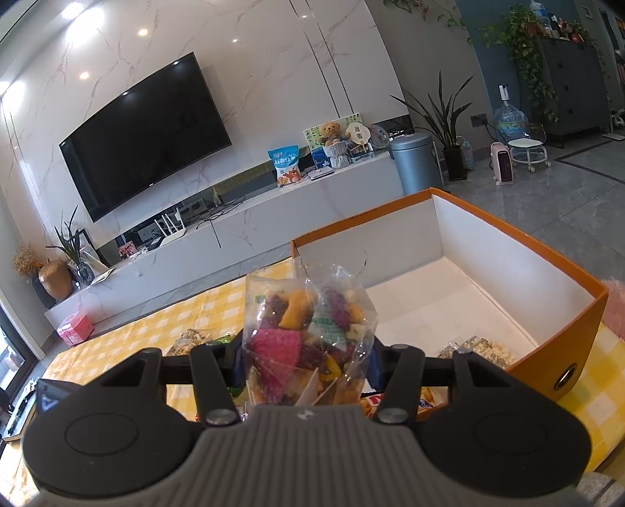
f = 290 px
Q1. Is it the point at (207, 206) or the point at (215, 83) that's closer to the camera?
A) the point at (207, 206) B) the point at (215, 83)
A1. B

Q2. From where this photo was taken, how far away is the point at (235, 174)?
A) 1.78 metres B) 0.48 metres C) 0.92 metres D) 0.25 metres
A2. A

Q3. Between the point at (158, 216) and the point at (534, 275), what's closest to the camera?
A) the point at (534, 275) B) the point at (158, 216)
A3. A

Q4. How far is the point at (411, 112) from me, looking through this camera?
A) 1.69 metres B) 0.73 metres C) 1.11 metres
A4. A

